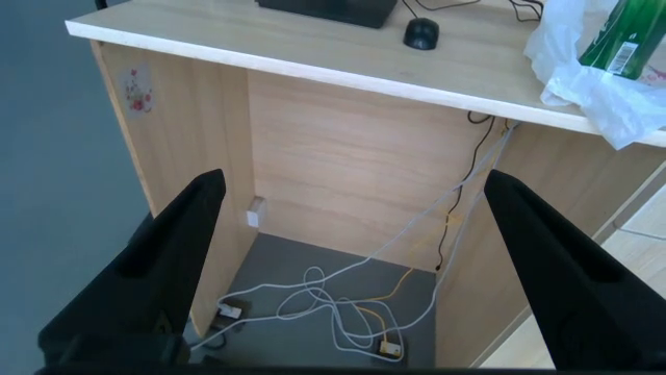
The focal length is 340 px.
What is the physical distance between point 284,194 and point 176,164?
1.643 ft

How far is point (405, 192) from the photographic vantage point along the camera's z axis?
105.8 cm

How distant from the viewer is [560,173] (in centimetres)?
60.6

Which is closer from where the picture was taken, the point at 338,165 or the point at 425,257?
the point at 338,165

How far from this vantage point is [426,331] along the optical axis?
1115 millimetres

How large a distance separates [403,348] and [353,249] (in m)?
0.380

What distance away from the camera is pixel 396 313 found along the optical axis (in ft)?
3.774

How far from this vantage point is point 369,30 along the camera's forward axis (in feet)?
1.720

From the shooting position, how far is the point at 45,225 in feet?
4.211

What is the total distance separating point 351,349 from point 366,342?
0.181 ft

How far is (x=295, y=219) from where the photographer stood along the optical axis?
1241mm

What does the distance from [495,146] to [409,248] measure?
0.486 meters

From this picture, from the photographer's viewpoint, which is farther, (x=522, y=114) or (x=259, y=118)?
(x=259, y=118)

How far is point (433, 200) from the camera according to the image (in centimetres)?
105.8

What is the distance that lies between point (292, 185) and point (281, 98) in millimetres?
313

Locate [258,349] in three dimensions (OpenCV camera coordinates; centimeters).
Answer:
(-23.2, 47.9, 104.6)

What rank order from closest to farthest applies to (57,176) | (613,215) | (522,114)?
(522,114)
(613,215)
(57,176)

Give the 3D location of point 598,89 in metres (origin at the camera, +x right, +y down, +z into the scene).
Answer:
(0.277, -0.110, 0.353)

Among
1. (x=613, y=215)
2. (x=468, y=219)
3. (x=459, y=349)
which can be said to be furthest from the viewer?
(x=468, y=219)

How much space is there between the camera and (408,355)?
3.493 ft

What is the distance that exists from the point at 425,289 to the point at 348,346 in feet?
1.128

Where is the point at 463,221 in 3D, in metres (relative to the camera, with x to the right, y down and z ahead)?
(0.401, 0.084, 1.052)
